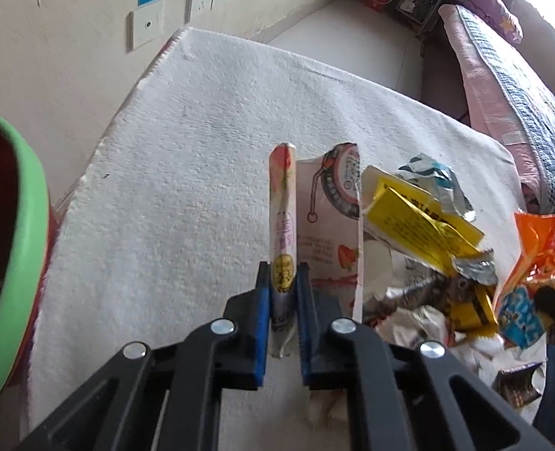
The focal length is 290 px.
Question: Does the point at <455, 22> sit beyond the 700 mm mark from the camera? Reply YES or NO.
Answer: YES.

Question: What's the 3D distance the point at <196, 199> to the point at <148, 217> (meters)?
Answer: ~0.036 m.

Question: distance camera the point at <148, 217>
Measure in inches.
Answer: ~6.9 in.

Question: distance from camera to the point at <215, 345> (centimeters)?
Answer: ~7.4 cm.

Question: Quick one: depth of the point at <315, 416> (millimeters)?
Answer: ~148 mm.

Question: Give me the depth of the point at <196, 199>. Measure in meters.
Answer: ~0.192 m.

